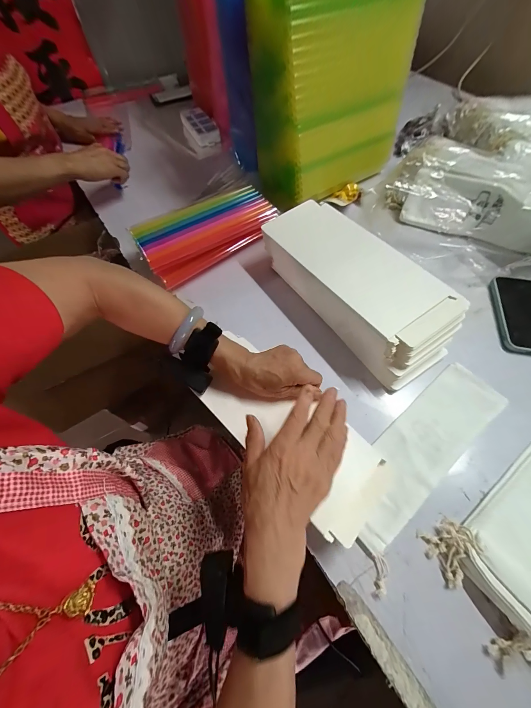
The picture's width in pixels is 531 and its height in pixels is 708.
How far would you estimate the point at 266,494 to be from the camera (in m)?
0.23

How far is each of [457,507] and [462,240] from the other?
1.648ft

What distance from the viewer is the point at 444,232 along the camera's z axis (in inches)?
21.72

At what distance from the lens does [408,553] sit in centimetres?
30.4

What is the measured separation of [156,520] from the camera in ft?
1.04

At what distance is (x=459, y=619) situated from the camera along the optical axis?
273 mm

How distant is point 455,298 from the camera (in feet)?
1.26

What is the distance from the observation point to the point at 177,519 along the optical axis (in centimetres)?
34.3

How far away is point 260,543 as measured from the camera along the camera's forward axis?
221mm

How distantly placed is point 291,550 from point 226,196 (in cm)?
59.0

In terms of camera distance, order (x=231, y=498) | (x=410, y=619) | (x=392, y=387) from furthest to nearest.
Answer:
1. (x=231, y=498)
2. (x=392, y=387)
3. (x=410, y=619)

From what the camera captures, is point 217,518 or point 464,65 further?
point 464,65

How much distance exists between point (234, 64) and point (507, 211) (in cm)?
77.9

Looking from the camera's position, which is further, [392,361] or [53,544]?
[392,361]

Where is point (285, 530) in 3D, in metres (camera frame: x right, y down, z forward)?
(0.017, 0.155, 0.222)

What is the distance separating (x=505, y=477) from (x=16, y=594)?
1.629ft

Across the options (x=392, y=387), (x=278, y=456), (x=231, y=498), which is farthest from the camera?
(x=231, y=498)

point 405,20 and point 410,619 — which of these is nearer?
point 410,619

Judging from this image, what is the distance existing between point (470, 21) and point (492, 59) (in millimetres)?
145

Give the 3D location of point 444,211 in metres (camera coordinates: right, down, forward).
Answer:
(0.345, -0.268, 0.525)

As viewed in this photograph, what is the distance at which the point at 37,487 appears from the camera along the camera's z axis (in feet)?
0.61

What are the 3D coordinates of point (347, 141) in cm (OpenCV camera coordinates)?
(17.2, -43.6, 57.6)

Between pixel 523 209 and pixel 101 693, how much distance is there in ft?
2.63
